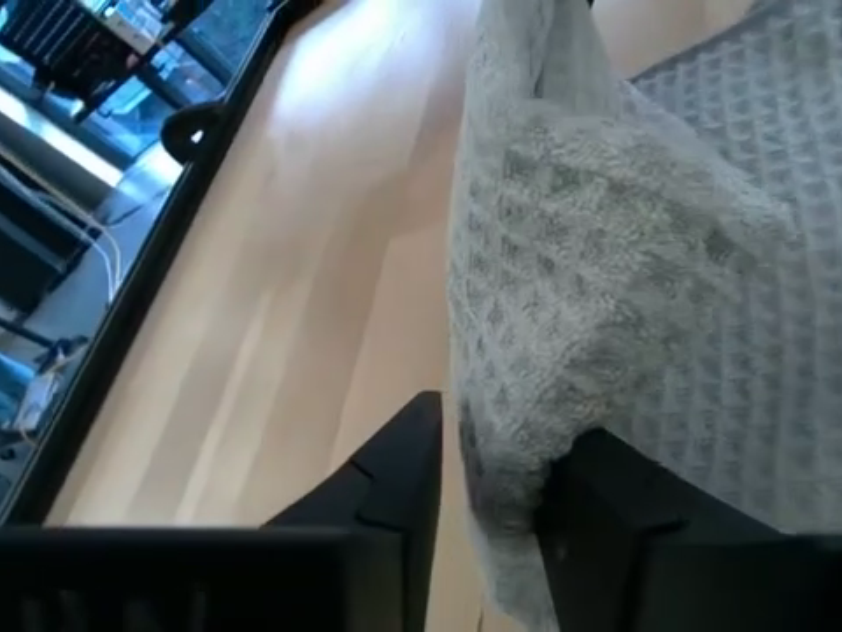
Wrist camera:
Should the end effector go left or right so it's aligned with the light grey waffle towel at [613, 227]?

Right.

